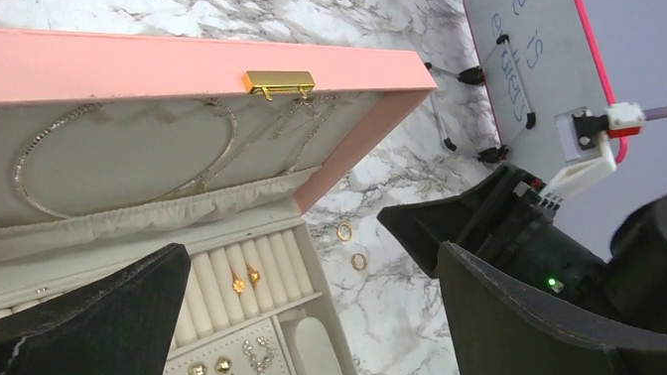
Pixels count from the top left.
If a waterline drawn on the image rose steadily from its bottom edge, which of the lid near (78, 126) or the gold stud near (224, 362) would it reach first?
the gold stud

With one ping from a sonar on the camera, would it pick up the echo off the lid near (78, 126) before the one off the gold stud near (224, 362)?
yes

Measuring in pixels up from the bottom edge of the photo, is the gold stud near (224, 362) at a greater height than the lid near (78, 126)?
no

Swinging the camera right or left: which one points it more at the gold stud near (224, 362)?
left

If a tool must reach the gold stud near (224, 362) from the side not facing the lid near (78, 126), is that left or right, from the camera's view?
right

